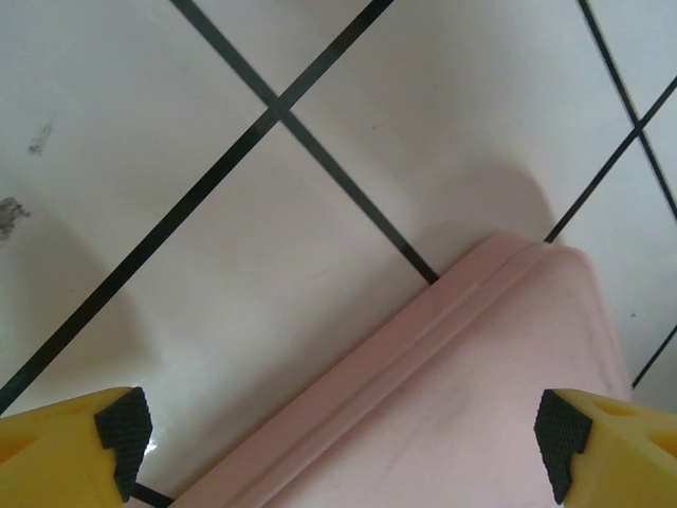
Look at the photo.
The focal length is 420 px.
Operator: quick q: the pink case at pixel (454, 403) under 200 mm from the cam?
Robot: yes
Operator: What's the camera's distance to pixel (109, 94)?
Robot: 91 mm
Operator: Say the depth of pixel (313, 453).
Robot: 100 mm
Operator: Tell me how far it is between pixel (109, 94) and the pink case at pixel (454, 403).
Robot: 111 mm
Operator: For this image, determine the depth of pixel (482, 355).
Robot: 110 mm
